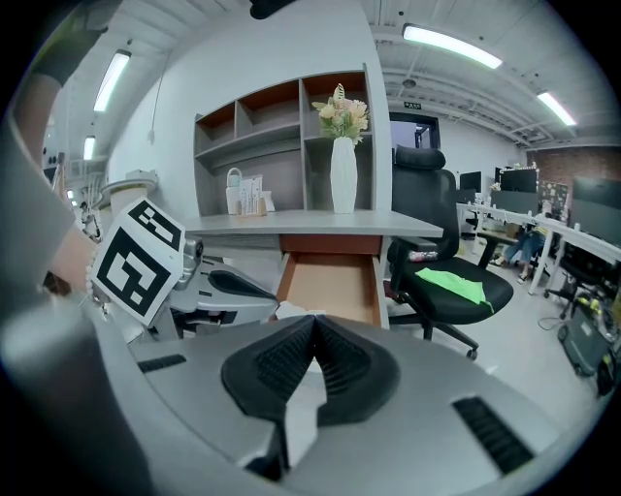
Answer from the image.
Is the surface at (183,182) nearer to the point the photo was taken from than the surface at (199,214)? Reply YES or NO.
NO
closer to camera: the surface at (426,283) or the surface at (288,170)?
Closer: the surface at (426,283)
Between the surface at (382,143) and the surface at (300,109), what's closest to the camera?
The surface at (300,109), it seems.
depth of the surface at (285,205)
Its depth is about 692 mm.
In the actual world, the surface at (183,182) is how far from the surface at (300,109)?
Straight line: 951 mm.
